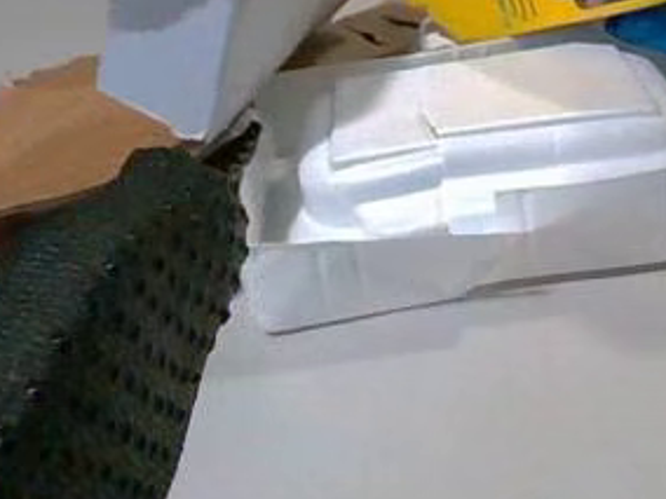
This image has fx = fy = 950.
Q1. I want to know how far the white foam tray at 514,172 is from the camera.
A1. roughly 0.245 m

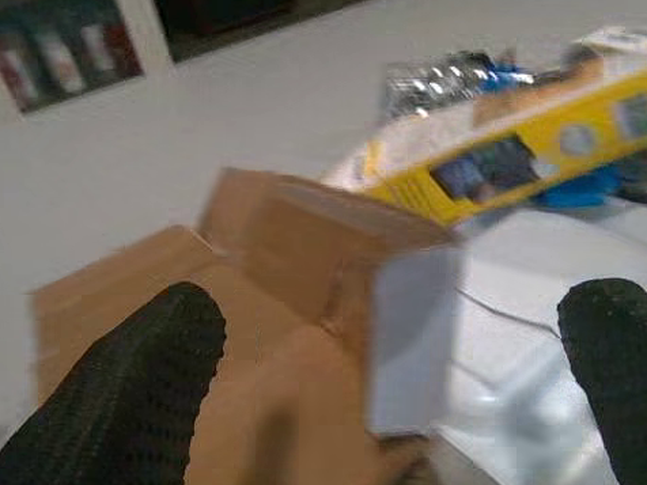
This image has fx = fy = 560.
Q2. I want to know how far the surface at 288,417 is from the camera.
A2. roughly 0.158 m

